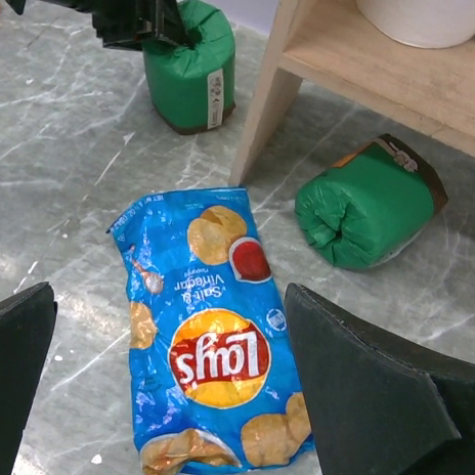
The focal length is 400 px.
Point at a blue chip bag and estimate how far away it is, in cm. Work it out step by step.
Position in the image: (219, 408)
Opposite edges: (175, 191), (229, 472)
Apparent size = √((229 - 175)² + (472 - 191)²) = 286 px
True size ≈ 29.1 cm
Distance from the camera = focal length · true size / apparent size = 400 · 29.1 / 286 = 40.7 cm
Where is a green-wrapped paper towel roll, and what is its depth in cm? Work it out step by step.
Position in the image: (370, 205)
Opposite edges: (339, 160), (400, 249)
Apparent size = √((400 - 339)² + (249 - 160)²) = 108 px
True size ≈ 11.4 cm
Distance from the camera = focal length · true size / apparent size = 400 · 11.4 / 108 = 42.2 cm
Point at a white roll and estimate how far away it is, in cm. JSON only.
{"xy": [417, 23], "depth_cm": 31.5}
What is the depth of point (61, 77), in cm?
58.4
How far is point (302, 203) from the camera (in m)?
0.456
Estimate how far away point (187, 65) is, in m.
0.454
